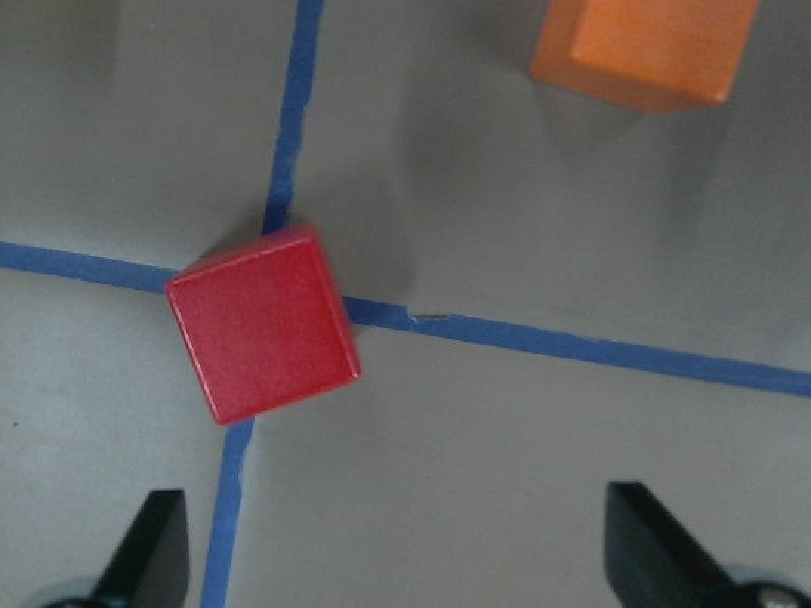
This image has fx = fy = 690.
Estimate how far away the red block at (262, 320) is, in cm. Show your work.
Real size ≈ 5.1 cm
Edge pixels: (236, 248), (291, 401)
Apparent size = √((291 - 236)² + (401 - 248)²) = 163 px
Depth = focal length · real size / apparent size = 690 · 5.1 / 163 = 21.6 cm
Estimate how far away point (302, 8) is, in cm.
24.8
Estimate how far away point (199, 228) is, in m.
0.258
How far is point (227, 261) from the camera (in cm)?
21.1
